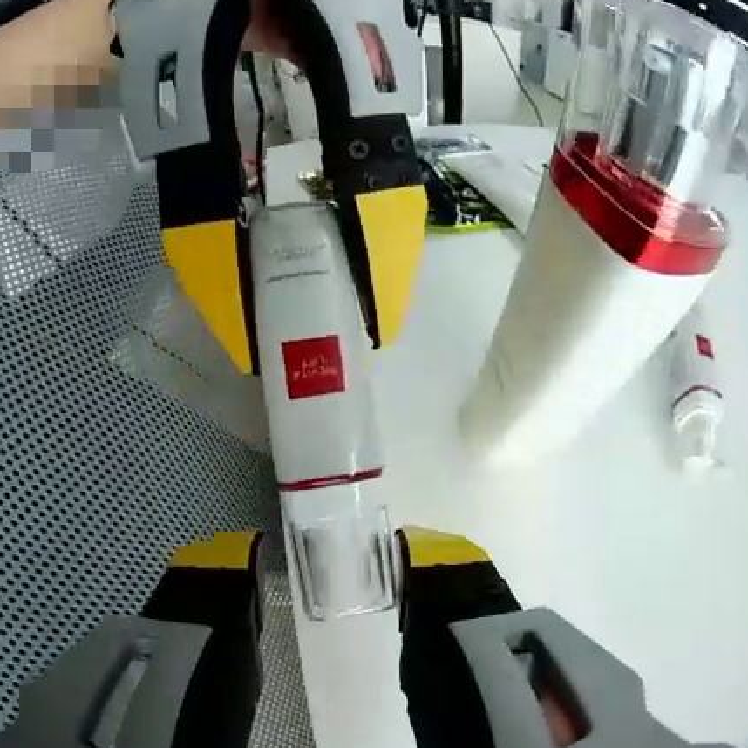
How far does the red square label at 312,360 lie from the point of view of this shot? In cm, please. Round it. Digits only.
9
